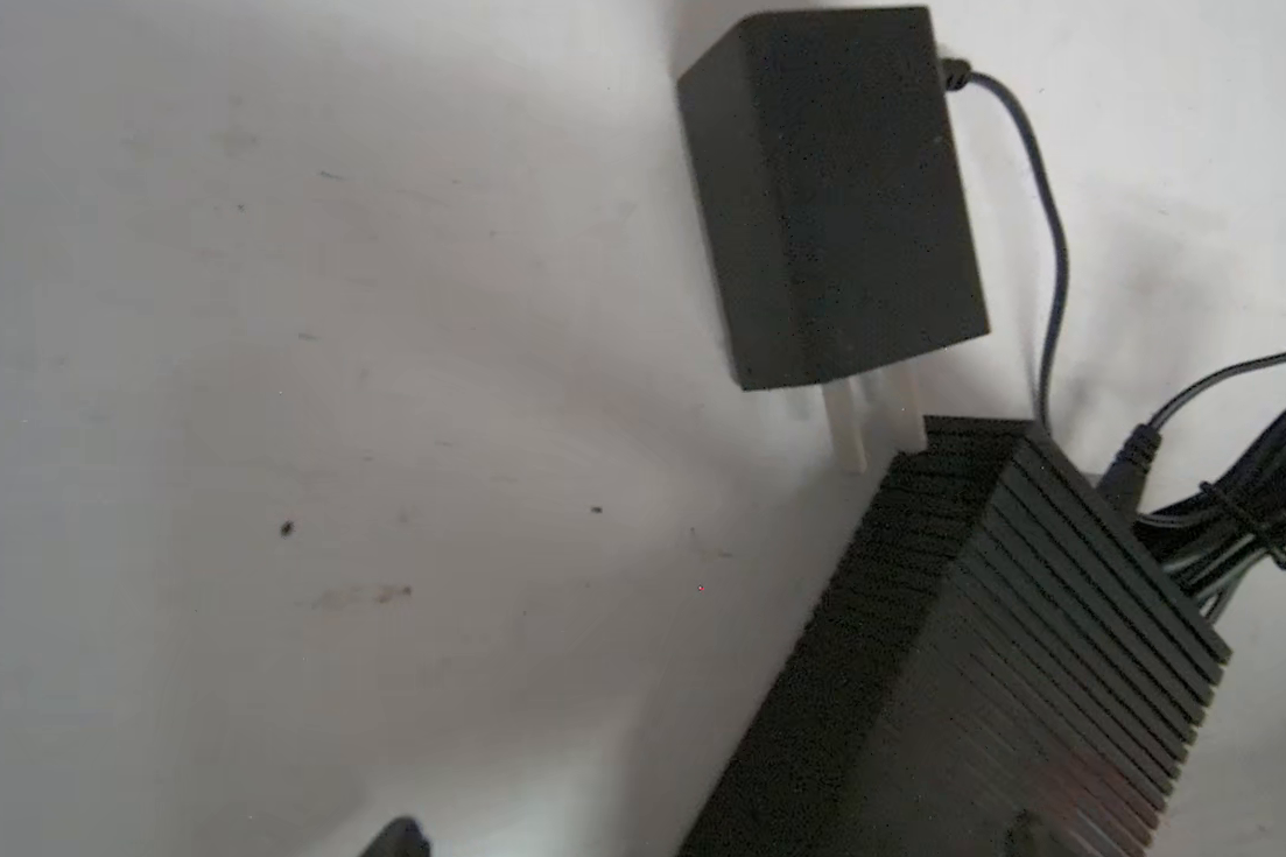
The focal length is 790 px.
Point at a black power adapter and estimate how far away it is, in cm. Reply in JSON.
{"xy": [831, 194], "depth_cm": 11.2}
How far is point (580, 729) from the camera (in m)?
0.118
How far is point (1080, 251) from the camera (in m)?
0.169
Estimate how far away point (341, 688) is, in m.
0.104
